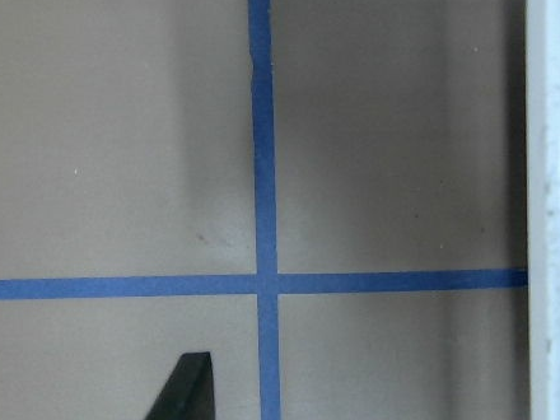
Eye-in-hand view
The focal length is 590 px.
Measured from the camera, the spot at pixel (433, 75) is 27 cm away.
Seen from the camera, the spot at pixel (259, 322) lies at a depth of 30 cm.
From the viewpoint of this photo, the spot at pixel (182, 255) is 29 cm away.
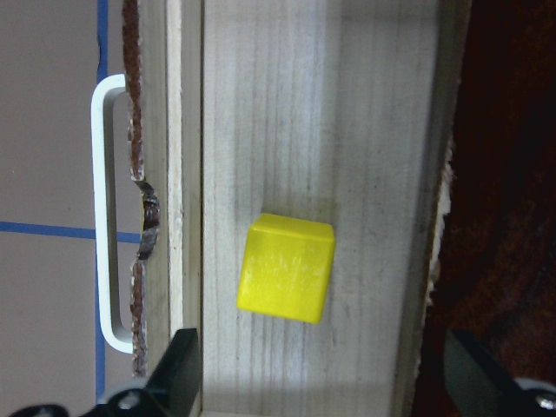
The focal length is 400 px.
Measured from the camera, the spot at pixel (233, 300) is 27 cm away.
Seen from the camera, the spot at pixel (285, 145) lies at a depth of 26 cm.
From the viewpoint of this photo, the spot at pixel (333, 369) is 28 cm away.
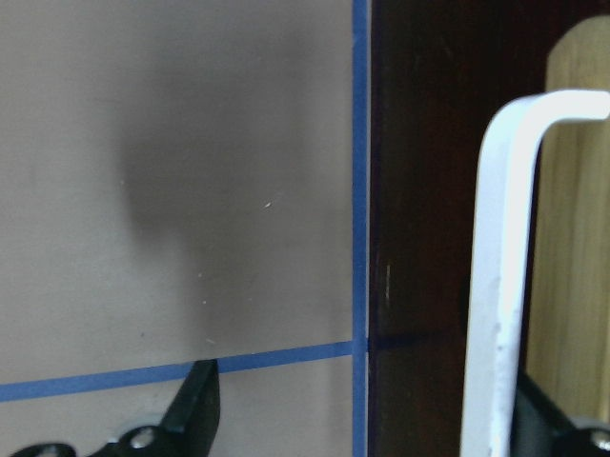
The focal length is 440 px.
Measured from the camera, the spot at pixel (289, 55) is 26 cm away.
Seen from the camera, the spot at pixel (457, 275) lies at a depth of 21 cm.
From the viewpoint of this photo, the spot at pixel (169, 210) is 25 cm away.
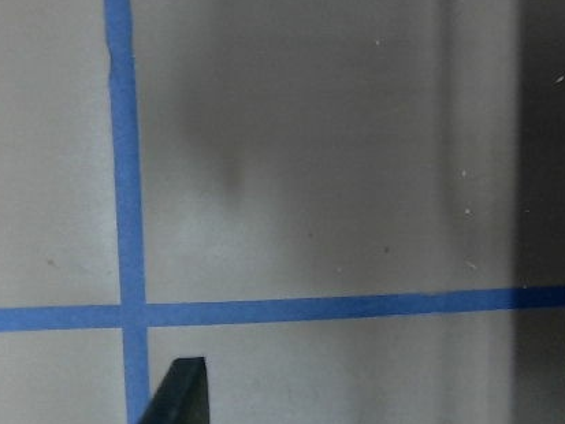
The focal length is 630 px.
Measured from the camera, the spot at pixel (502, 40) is 26 cm away.
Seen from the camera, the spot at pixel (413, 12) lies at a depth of 25 cm.
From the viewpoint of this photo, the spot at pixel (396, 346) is 28 cm away.
